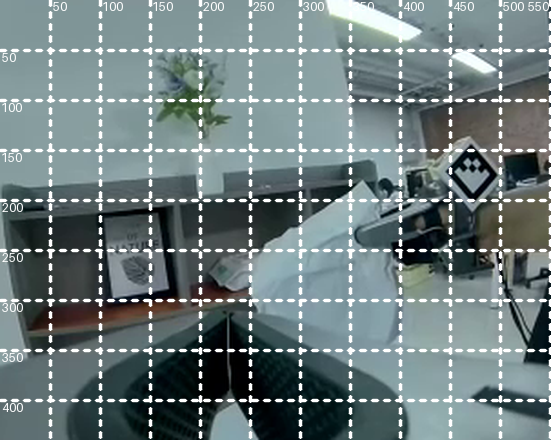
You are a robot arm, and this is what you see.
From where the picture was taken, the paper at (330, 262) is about three hundred ninety-one millimetres away.
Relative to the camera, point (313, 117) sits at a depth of eight hundred twenty millimetres.
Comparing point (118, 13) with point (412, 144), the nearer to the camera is point (118, 13).
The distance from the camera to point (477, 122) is four thousand five hundred forty-five millimetres.
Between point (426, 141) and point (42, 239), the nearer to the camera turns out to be point (42, 239).
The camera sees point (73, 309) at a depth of four hundred sixty-nine millimetres.
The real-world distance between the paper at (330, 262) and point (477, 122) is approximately five thousand nine hundred thirteen millimetres.
